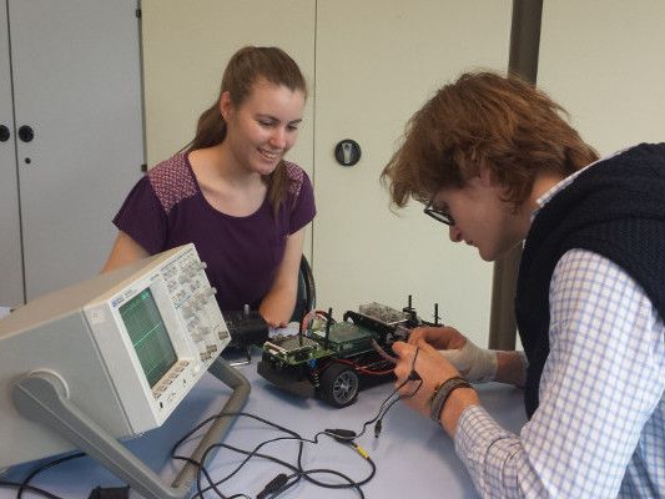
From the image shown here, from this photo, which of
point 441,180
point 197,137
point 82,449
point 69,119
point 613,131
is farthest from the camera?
point 69,119

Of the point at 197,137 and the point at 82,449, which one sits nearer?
the point at 82,449

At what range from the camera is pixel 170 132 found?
2670 mm

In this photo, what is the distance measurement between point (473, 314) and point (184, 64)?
1.72 metres

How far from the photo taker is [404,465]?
909mm

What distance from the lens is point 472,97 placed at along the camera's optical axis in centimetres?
93

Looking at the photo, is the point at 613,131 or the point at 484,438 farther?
the point at 613,131

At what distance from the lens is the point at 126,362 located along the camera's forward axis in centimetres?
75

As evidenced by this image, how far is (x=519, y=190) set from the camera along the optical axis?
3.00 ft

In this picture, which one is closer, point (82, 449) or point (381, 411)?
point (82, 449)

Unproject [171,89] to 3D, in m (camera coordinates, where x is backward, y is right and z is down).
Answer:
(-2.62, -0.73, -0.73)

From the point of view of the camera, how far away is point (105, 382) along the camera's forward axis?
761mm

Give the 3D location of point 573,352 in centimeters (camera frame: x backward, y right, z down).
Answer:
(-65, 28, 12)

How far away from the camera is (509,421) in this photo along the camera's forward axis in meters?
1.05

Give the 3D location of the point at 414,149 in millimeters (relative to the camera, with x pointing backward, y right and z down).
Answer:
(-958, 138, -169)

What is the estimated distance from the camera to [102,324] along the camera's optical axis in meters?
0.74

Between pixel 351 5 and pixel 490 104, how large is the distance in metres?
1.69

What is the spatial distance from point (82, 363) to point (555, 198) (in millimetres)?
685

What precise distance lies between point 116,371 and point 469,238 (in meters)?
0.61

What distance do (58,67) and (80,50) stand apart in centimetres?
13

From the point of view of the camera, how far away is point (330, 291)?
2.68 metres

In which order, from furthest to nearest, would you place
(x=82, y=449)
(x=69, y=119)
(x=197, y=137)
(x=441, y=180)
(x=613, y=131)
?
(x=69, y=119), (x=613, y=131), (x=197, y=137), (x=441, y=180), (x=82, y=449)

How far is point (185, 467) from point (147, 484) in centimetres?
9
